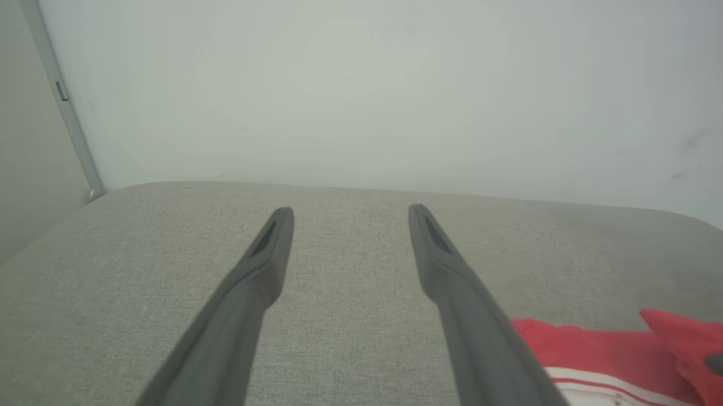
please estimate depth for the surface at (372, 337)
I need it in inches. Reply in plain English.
The surface at (372, 337) appears at a camera distance of 10 inches.
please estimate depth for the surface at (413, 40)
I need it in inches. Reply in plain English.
The surface at (413, 40) appears at a camera distance of 21 inches.
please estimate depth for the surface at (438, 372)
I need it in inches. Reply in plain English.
The surface at (438, 372) appears at a camera distance of 9 inches.
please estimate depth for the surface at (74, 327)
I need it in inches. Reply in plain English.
The surface at (74, 327) appears at a camera distance of 9 inches.
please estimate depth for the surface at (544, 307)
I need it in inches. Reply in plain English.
The surface at (544, 307) appears at a camera distance of 11 inches.
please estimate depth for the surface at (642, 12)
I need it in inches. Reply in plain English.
The surface at (642, 12) appears at a camera distance of 20 inches.
